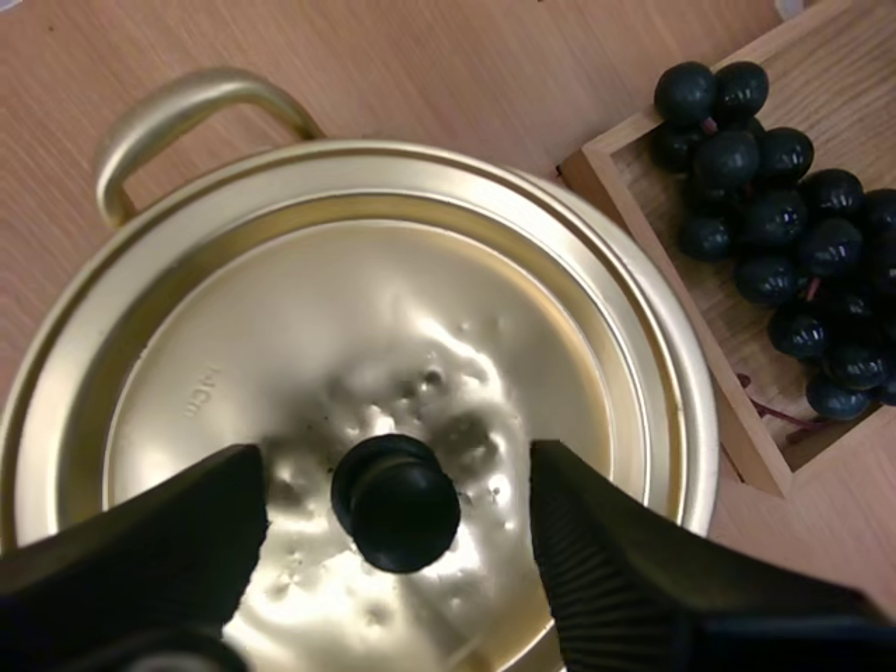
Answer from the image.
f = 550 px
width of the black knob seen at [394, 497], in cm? 2.3 centimeters
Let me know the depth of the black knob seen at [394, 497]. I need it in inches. 4.5 inches
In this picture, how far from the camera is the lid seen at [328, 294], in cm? 13.8 centimeters
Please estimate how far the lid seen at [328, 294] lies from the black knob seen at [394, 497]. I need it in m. 0.054 meters
